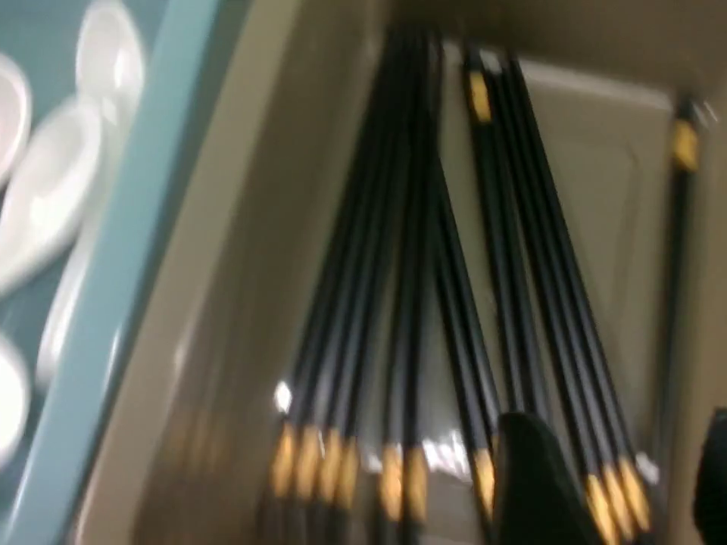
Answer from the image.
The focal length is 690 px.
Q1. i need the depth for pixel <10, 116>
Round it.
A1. about 26 centimetres

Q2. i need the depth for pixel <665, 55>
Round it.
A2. about 29 centimetres

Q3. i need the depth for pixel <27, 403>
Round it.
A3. about 24 centimetres

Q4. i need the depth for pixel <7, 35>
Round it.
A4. about 29 centimetres

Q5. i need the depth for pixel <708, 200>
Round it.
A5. about 30 centimetres

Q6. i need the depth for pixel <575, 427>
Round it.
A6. about 27 centimetres

